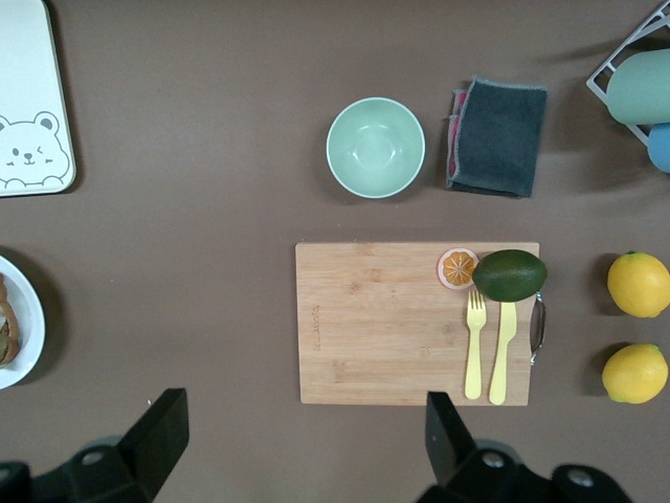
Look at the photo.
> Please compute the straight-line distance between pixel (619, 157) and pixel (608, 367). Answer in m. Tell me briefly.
Around 0.284 m, point to point.
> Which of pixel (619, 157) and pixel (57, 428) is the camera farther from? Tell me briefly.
I think pixel (57, 428).
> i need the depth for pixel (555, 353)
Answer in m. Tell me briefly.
About 0.577 m from the camera.
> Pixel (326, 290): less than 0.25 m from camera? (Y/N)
N.
